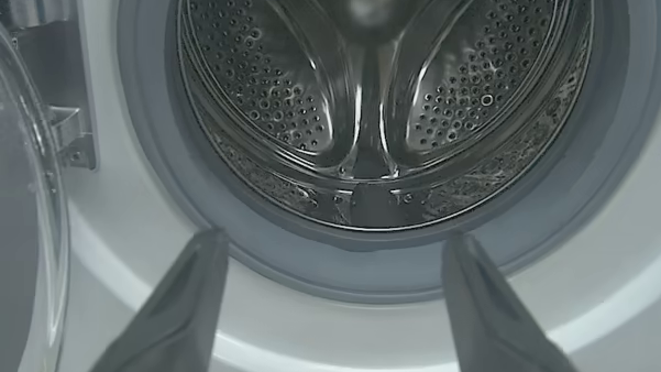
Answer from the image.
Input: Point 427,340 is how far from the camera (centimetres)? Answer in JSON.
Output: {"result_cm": 43.5}
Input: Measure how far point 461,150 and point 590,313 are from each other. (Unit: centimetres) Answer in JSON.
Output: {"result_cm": 33.3}
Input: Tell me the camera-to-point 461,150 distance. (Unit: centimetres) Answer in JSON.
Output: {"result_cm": 70.3}
